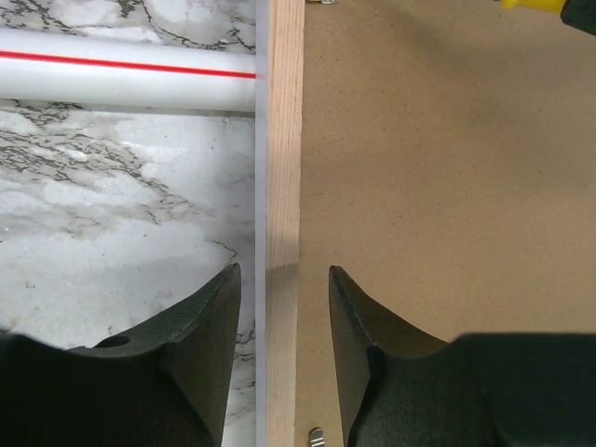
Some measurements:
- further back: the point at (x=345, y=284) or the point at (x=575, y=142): point at (x=575, y=142)
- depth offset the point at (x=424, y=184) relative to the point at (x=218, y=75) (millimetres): 36
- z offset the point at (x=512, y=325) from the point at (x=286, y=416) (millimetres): 54
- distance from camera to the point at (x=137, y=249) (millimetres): 176
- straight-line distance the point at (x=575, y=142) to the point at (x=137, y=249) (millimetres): 253
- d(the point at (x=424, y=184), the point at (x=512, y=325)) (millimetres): 107
